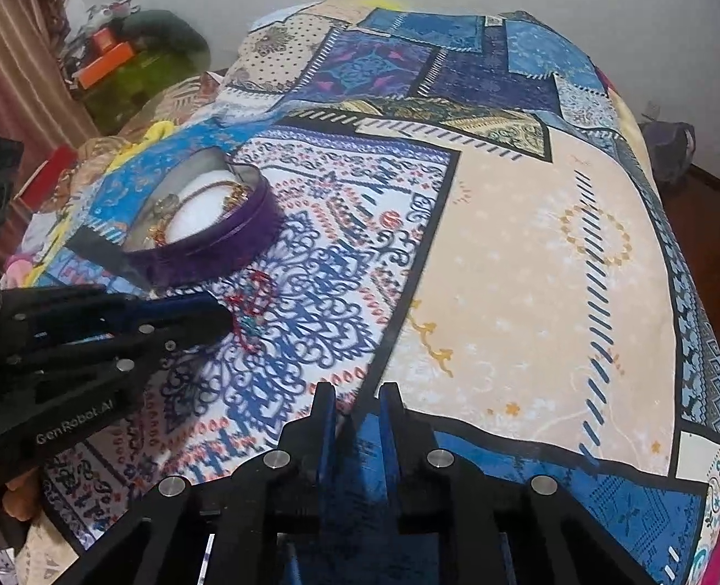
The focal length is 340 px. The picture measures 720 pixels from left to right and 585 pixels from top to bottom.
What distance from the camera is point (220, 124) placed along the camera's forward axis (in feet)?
1.346

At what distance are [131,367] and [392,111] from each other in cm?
27.3

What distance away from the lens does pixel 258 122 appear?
0.353 meters

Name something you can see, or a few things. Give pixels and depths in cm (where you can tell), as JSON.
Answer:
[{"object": "dark bag", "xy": [670, 145]}, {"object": "purple heart-shaped tin", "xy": [219, 255], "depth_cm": 17.5}]

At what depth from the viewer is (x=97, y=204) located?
0.282 metres

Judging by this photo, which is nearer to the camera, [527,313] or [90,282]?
[527,313]

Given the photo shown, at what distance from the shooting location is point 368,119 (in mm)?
262

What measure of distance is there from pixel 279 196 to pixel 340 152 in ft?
0.206

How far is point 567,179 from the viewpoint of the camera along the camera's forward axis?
0.702 ft

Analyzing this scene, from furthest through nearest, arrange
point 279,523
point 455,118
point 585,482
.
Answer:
1. point 455,118
2. point 585,482
3. point 279,523

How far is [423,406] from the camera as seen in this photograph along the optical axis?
0.423ft

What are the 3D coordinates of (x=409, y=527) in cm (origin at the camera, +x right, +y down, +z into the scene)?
(1.2, 5.4, 6.4)

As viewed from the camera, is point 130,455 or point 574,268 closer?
point 130,455

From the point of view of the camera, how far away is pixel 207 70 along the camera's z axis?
1.401m

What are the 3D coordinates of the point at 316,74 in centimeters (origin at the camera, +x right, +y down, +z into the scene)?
(-6.8, -36.0, 47.2)

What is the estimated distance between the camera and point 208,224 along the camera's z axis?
7.01 inches

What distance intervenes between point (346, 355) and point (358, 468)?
0.049 meters

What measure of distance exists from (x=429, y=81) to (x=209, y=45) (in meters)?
1.538
